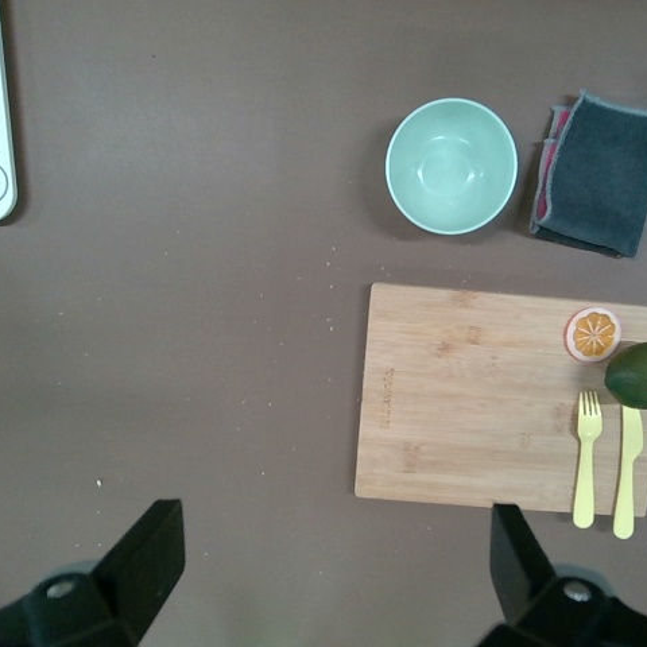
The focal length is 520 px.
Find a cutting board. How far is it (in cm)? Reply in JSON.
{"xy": [473, 383], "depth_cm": 55.2}
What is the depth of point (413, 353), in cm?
54.6
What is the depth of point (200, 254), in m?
0.544
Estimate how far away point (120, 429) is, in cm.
58.1
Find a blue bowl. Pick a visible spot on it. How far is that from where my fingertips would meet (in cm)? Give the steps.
Where the fingertips would meet: at (342, 515), depth ≈ 16.4 cm
Blue bowl: at (452, 151), depth ≈ 50.7 cm
Forward = object depth - fingertip depth = 50.7 - 16.4 = 34.3 cm
Right of the fingertips ≈ 8.4 cm
Down from the fingertips ≈ -22.9 cm
Distance = sqrt(forward^2 + right^2 + down^2) = sqrt(34.3^2 + 8.4^2 + (-22.9)^2) = 42.1 cm
